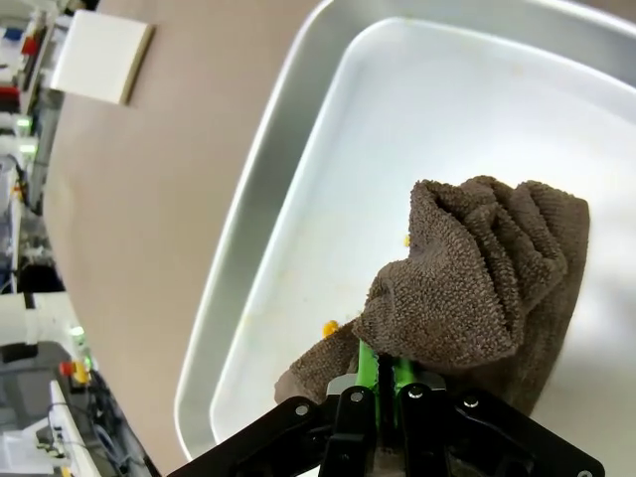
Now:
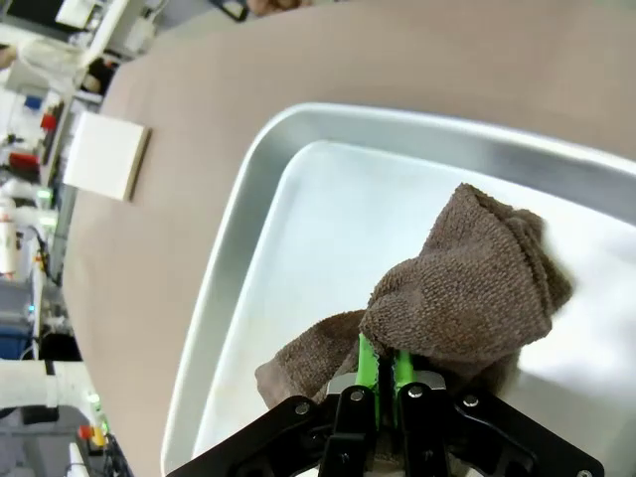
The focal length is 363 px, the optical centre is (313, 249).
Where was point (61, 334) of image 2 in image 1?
[39, 265]
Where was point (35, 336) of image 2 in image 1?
[13, 269]
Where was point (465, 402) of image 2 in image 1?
on the gripper
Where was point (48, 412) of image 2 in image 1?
[27, 349]
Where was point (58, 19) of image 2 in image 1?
out of view
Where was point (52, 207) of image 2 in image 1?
[31, 134]
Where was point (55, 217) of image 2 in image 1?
[34, 144]
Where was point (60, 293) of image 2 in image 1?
[39, 222]
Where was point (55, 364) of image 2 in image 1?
[35, 296]
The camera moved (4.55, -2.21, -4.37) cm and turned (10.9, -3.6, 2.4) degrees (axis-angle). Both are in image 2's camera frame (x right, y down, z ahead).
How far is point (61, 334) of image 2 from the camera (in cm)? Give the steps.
In image 1: (39, 265)
Lens distortion: too large to triangulate
Depth by eye ~ 203.2 cm
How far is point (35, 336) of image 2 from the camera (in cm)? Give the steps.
In image 1: (13, 269)
Lens distortion: too large to triangulate
Depth by eye ~ 180.0 cm
